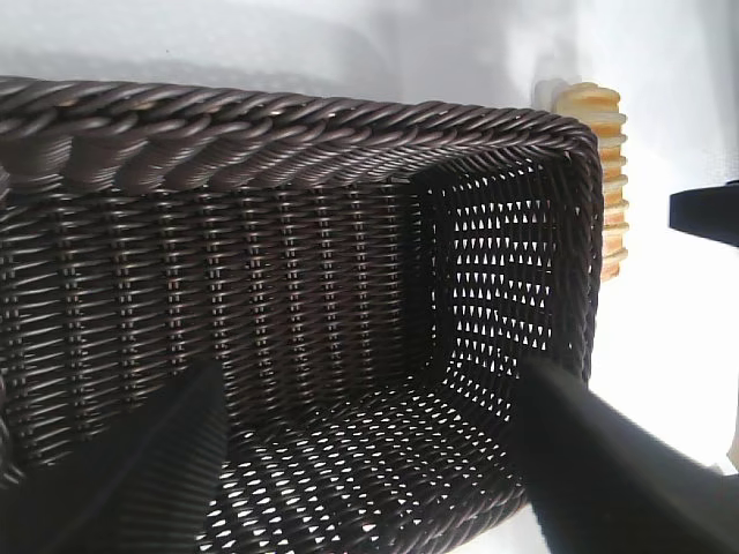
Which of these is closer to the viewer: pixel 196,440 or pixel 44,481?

pixel 44,481

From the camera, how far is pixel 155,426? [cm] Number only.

8.8

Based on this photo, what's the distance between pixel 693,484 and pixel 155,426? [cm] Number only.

7.4

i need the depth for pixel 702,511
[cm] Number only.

7.1

